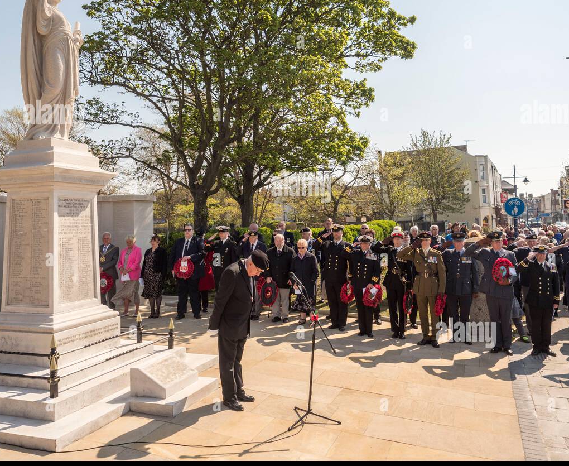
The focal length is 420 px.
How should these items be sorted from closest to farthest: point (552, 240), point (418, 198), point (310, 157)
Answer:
point (552, 240) < point (310, 157) < point (418, 198)

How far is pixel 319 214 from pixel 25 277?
125 ft

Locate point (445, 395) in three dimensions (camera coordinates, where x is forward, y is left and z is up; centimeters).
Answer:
(627, -241, -242)

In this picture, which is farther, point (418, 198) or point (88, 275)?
point (418, 198)

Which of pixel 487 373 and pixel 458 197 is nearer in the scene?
pixel 487 373

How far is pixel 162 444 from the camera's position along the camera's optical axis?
15.9 ft

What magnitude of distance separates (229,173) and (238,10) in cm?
918

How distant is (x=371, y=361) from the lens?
782 cm

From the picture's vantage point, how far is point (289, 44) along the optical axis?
17239 millimetres

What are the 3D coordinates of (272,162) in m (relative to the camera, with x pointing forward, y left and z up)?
(20.89, 0.58, 3.53)

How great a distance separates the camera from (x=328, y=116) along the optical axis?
1926 centimetres

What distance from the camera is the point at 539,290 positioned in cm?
810

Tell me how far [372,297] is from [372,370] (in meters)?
2.28

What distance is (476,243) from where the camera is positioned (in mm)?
9019

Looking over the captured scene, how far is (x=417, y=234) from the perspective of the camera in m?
11.3

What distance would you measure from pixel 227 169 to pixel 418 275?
15484mm

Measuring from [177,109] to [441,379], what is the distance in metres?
20.2

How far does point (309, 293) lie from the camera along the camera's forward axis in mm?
11396

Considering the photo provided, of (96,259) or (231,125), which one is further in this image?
(231,125)

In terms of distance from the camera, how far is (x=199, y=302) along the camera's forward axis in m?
11.7

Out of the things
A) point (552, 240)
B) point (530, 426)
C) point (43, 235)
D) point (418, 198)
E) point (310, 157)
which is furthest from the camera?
point (418, 198)

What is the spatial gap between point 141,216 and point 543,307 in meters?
11.1

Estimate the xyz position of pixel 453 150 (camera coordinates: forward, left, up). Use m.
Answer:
(49.98, -20.73, 10.03)
